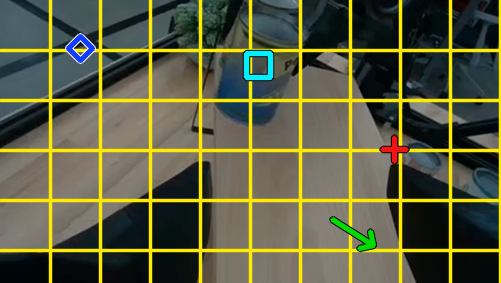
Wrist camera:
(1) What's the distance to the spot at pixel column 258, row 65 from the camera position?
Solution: 0.351m
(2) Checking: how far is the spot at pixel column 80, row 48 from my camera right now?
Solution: 2.188m
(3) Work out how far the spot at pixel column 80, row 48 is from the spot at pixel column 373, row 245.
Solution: 2.223m
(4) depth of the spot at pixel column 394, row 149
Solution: 0.702m
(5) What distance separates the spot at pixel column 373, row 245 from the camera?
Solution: 0.326m
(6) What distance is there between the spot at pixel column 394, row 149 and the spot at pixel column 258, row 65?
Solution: 0.444m
